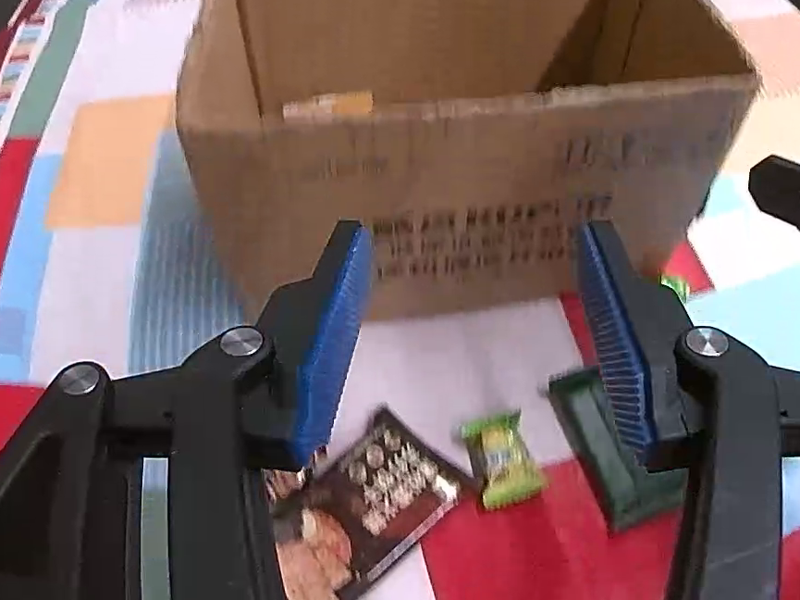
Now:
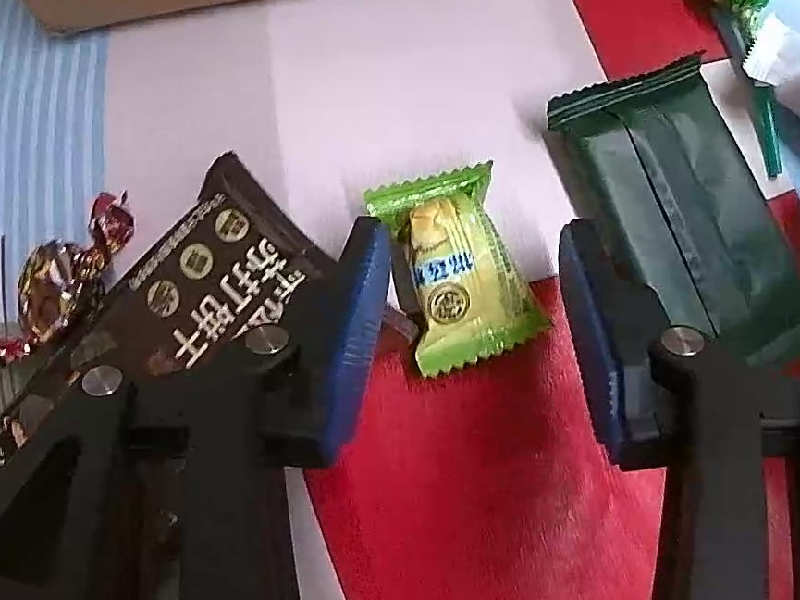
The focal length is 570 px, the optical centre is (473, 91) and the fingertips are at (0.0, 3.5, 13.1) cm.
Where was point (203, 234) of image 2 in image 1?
[376, 444]
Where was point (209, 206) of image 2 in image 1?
[378, 430]
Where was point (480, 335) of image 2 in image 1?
[517, 488]
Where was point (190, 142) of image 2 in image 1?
[361, 397]
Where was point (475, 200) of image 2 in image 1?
[513, 427]
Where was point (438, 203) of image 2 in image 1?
[495, 427]
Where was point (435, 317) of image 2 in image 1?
[493, 480]
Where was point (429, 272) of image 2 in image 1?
[490, 459]
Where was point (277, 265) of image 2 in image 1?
[417, 458]
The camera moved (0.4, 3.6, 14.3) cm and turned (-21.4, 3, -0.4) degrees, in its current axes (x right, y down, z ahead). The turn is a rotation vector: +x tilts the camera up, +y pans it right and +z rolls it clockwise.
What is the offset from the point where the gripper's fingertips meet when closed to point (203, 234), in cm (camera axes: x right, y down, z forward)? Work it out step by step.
In image 1: (376, 444)
Lens distortion: large, but it has little effect on this depth
With the camera's turn undone = (376, 444) rotated by (21.4, -3, 0.4) degrees = (359, 196)
Disparity in x = 359 - 203 = 156 px
Pixels from centre = 359 - 473 = -114 px
Depth = (focal length * move right - pixels from centre * move ahead) / disparity = (570 * 0.4 - (-114) * 14.3) / 156 = (228 - (-1630.2)) / 156 = 1858.2 / 156 = 11.9 cm
Right of the camera ~ -6.3 cm
Down from the camera ~ 3.3 cm
From the fingertips = (right, down, depth) - fingertips = (-6.3, 3.3, 11.9) - (0.0, 3.5, 13.1) = (-6.3, -0.2, -1.2) cm
Is that point where the fingertips would close? no
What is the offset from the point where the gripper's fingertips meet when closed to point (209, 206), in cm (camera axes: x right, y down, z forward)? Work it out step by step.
In image 1: (378, 430)
Lens distortion: large, but it has little effect on this depth
With the camera's turn undone = (378, 430) rotated by (21.4, -3, 0.4) degrees = (360, 186)
Disparity in x = 360 - 209 = 151 px
Pixels from centre = 360 - 473 = -113 px
Depth = (focal length * move right - pixels from centre * move ahead) / disparity = (570 * 0.4 - (-113) * 14.3) / 151 = (228 - (-1615.9)) / 151 = 1843.9 / 151 = 12.2 cm
Right of the camera ~ -6.2 cm
Down from the camera ~ 2.7 cm
From the fingertips = (right, down, depth) - fingertips = (-6.2, 2.7, 12.2) - (0.0, 3.5, 13.1) = (-6.2, -0.8, -0.9) cm
Is that point where the fingertips would close? no
